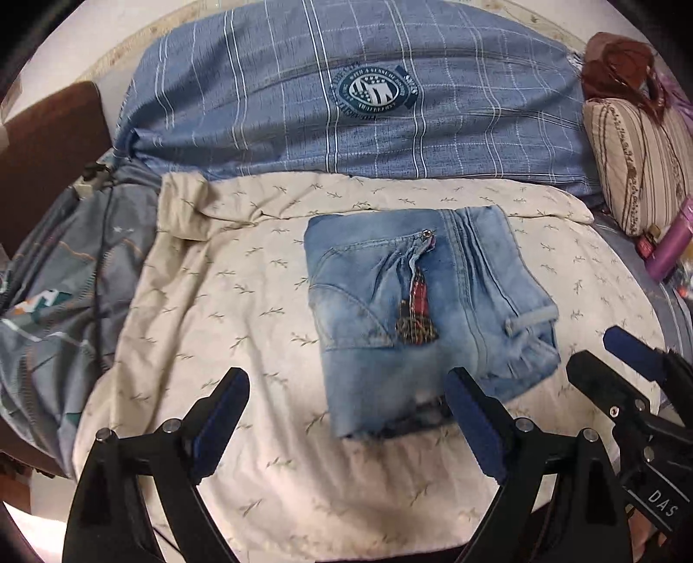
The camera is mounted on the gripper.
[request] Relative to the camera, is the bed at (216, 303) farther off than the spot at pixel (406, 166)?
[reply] No.
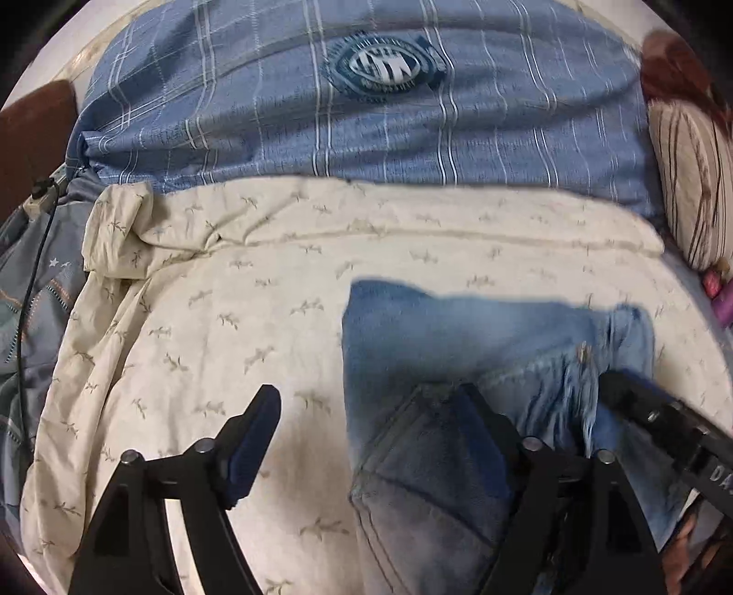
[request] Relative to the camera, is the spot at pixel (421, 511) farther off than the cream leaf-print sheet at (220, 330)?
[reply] No.
